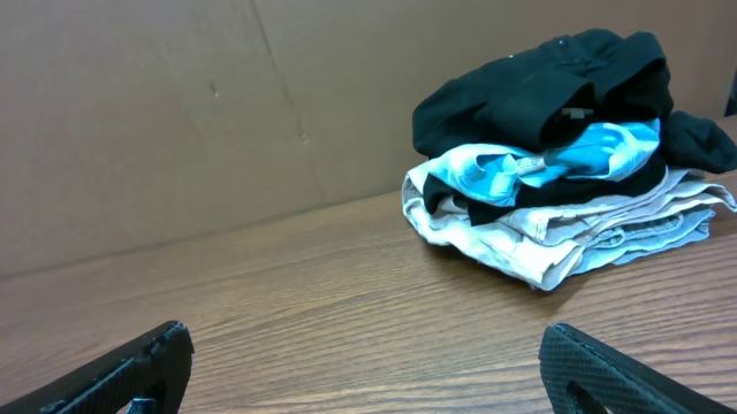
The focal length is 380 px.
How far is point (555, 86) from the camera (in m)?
0.316
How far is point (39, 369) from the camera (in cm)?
44.4
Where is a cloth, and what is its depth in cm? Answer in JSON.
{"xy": [485, 170], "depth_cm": 32.8}
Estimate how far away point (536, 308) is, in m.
0.331
